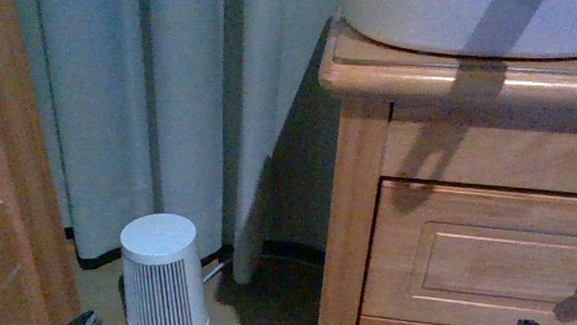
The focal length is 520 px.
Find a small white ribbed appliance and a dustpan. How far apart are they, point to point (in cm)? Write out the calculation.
Small white ribbed appliance: pixel (164, 284), depth: about 76.5 cm
Dustpan: pixel (481, 7), depth: about 34.8 cm
Gap across the image: about 37.5 cm
Depth gap = 76.5 - 34.8 = 41.7 cm
Total distance = sqrt(gap across the image^2 + depth gap^2) = sqrt(37.5^2 + 41.7^2) = 56.1 cm
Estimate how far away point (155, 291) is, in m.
0.770
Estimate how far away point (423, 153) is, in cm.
39.5
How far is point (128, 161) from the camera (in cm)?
87.7
